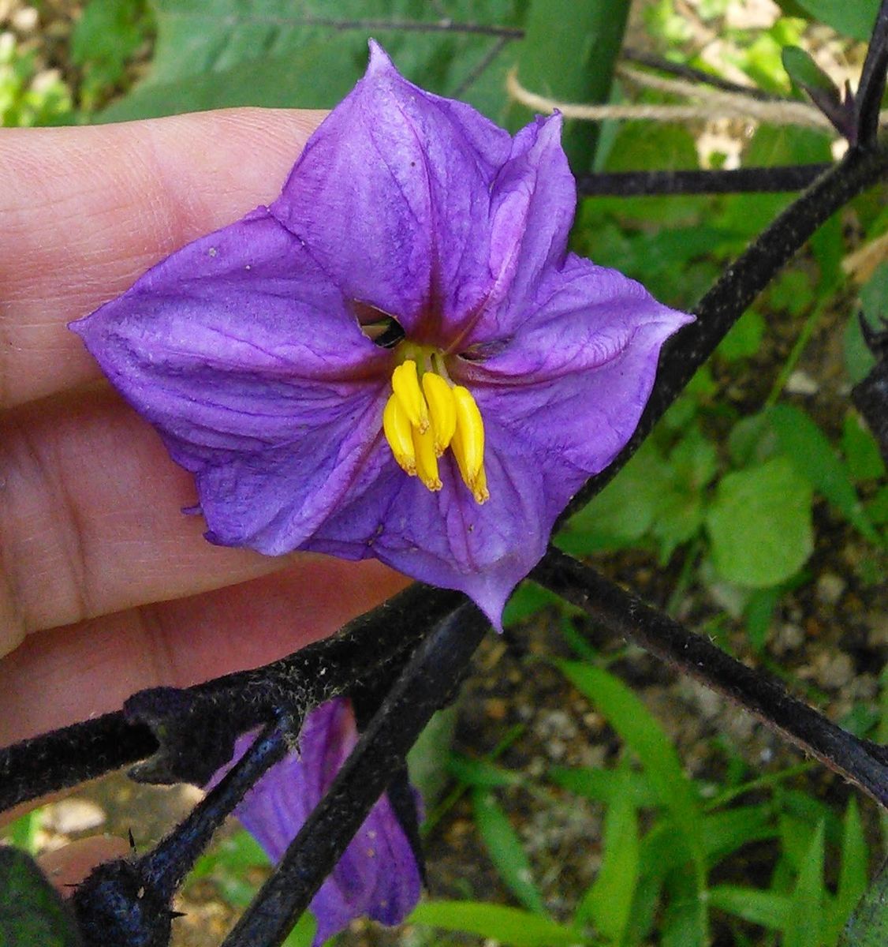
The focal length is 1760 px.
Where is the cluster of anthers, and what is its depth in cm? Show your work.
Location: (434, 422)
Endpoints: (401, 345), (477, 502)
Apparent size = √((477 - 401)² + (502 - 345)²) = 174 px
Real size ≈ 1.2 cm
Distance from the camera = focal length · real size / apparent size = 1760 · 1.2 / 174 = 12.1 cm
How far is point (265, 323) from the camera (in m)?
0.12
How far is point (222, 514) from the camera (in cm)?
12.4
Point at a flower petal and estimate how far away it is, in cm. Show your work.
Location: (248, 379)
Endpoints: (183, 251), (319, 521)
Apparent size = √((319 - 183)² + (521 - 251)²) = 302 px
Real size ≈ 2.1 cm
Distance from the camera = focal length · real size / apparent size = 1760 · 2.1 / 302 = 12.2 cm
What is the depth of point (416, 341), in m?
0.13
